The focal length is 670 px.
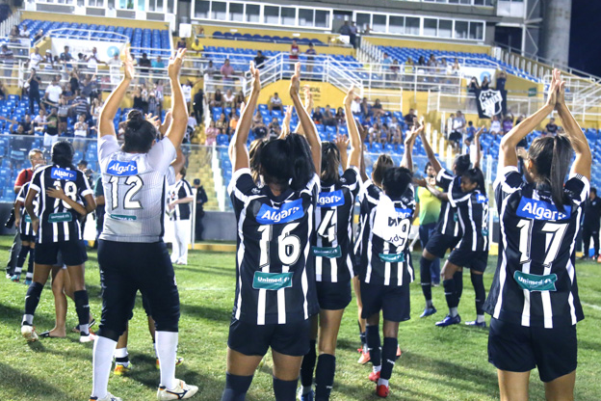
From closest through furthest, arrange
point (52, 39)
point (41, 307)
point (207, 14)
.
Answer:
1. point (41, 307)
2. point (52, 39)
3. point (207, 14)

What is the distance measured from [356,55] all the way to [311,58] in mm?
5608

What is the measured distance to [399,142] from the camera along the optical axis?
2163cm

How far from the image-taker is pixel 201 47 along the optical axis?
30992 millimetres

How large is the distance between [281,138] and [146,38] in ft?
94.0

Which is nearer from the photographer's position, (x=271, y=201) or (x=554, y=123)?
(x=271, y=201)

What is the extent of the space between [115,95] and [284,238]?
2.01 metres

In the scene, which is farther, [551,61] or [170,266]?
[551,61]

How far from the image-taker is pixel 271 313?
3.67m

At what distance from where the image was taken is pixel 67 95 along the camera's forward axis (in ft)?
69.0

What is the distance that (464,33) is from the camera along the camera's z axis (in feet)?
123

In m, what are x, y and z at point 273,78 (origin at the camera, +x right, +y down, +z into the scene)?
(-1.06, -4.68, 25.60)

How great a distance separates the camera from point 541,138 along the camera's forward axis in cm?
395

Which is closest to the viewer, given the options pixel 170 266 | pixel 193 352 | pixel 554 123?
pixel 170 266

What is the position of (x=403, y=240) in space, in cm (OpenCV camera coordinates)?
(87, 34, 571)

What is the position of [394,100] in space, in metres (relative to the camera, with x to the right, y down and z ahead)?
(3.61, -3.84, 25.83)

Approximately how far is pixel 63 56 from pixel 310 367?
2164 centimetres

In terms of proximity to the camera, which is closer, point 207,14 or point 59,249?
point 59,249

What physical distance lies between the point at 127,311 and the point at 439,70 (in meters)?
24.7

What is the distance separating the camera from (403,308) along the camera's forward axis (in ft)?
18.5

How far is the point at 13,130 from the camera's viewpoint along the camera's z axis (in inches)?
707

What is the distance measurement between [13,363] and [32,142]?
10.6 m

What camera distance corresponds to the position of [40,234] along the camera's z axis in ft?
21.8
